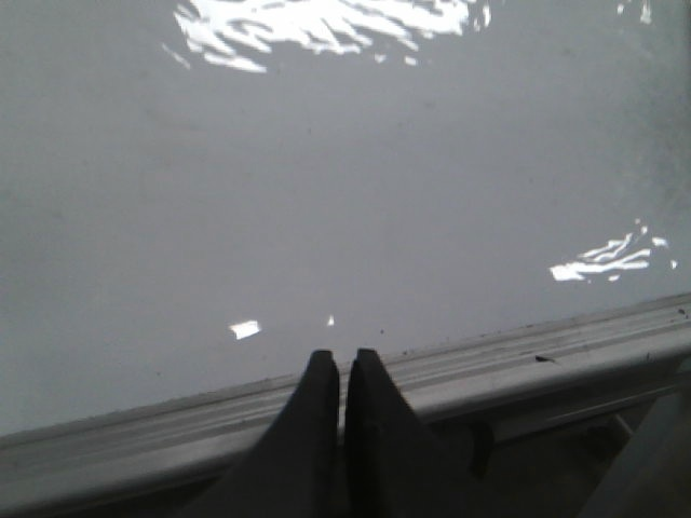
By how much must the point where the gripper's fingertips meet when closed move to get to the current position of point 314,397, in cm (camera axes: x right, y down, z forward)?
(-0.5, -0.6, -2.6)

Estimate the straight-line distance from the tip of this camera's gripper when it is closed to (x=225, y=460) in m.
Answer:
0.05

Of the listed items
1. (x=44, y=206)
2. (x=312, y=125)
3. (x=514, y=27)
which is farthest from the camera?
(x=514, y=27)

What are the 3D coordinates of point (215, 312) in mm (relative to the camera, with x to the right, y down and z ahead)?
(-38, 22, 155)

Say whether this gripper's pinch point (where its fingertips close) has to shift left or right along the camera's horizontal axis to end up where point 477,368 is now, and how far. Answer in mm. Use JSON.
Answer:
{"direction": "right", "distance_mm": 43}

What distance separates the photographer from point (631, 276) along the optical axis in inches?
7.61

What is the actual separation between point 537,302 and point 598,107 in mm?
76

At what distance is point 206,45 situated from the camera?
16.1cm

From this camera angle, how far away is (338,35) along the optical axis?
17.3cm

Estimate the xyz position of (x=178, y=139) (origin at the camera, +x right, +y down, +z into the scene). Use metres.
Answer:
(-0.049, -0.029, 0.156)

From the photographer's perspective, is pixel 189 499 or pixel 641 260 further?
pixel 641 260

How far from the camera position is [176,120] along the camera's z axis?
157 mm

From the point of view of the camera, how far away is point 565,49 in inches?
7.64

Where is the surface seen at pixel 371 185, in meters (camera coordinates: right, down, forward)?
(0.008, -0.017, 0.171)

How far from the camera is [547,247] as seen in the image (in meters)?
0.18

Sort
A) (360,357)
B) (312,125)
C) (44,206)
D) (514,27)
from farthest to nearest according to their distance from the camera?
(514,27) > (312,125) > (44,206) > (360,357)

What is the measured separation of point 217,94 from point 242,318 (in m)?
0.07

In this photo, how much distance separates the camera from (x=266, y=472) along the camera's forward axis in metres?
0.07

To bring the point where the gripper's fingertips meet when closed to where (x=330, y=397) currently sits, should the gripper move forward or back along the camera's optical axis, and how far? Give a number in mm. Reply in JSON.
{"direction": "back", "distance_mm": 25}

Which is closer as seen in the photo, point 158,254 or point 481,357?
point 158,254

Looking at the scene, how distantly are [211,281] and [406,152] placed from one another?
7.4cm

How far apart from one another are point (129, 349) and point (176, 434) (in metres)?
0.03

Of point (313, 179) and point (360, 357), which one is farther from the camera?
point (313, 179)

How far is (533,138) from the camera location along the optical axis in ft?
0.61

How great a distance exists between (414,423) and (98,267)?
10.4 cm

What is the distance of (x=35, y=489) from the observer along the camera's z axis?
0.14 metres

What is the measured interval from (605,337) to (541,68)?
97mm
